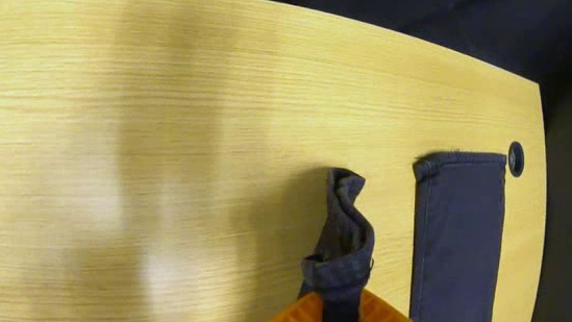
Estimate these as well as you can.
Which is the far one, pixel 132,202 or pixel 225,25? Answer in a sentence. Between pixel 132,202 and pixel 225,25, the one lying at greater depth is pixel 225,25.
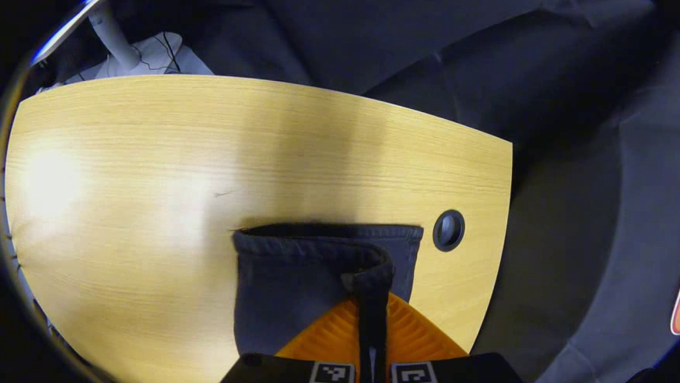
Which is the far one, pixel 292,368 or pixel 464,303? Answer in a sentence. Between pixel 292,368 and pixel 464,303, the one lying at greater depth is pixel 464,303.
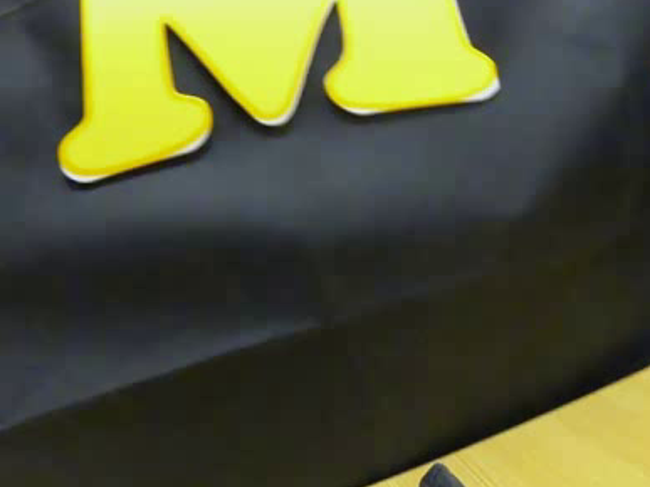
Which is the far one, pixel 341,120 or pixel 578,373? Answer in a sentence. Between pixel 341,120 and pixel 578,373, the one lying at greater depth is pixel 578,373.
